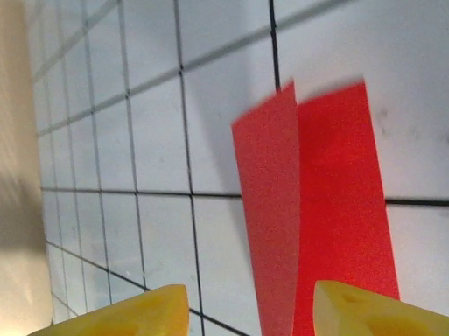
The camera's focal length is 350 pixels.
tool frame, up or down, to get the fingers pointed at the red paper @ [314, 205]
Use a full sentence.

In gripper coordinates, the vertical direction toward the red paper @ [314, 205] is down.

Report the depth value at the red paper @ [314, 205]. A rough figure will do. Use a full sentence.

The red paper @ [314, 205] has a depth from the camera of 19 cm.

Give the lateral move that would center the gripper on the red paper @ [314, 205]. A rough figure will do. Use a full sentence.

The side-to-side move that centers the gripper on the red paper @ [314, 205] is 4 cm right.

